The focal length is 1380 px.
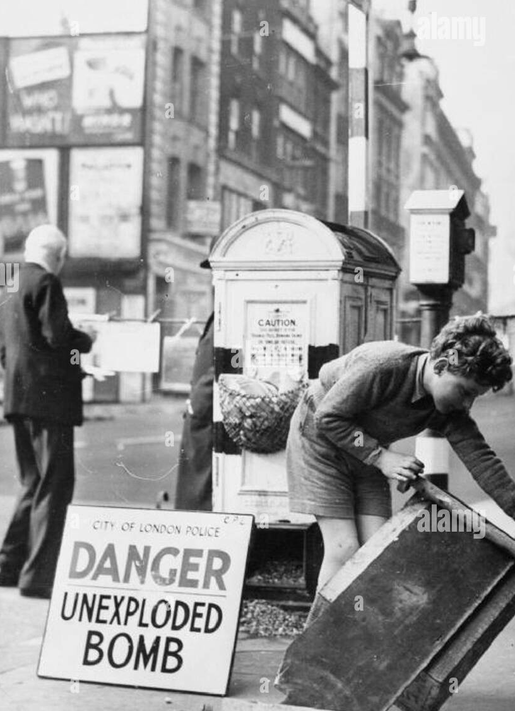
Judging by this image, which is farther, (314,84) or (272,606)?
(314,84)

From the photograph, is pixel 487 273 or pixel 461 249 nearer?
pixel 461 249

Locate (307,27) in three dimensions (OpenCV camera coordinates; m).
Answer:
(0.32, -2.10, 8.91)

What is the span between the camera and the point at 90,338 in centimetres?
723

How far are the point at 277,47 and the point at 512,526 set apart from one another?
139 inches

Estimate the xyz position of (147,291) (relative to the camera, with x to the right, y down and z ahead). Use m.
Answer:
(-0.86, -0.50, 10.80)

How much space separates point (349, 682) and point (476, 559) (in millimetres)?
584

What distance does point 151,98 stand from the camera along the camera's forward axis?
41.5 ft

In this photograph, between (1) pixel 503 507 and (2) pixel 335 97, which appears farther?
(2) pixel 335 97

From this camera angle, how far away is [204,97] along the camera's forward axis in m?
10.9

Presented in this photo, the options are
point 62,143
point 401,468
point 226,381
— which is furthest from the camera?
point 62,143

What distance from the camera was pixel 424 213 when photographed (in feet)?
21.0

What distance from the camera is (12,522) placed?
24.2 feet

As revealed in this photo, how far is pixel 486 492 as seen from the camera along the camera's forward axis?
4740mm

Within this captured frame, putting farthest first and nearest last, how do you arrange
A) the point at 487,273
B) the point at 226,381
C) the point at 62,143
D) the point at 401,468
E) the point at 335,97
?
the point at 62,143, the point at 335,97, the point at 487,273, the point at 226,381, the point at 401,468

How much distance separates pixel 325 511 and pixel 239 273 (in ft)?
5.28

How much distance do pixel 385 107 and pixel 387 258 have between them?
1748 millimetres

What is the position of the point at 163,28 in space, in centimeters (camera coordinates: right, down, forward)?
(-81, -281, 1196)

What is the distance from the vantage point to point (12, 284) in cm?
730

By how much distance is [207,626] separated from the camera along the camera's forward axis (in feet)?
16.8

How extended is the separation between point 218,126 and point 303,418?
6.01 m

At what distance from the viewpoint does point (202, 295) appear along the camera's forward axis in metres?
11.1

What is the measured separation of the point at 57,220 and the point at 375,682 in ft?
32.6
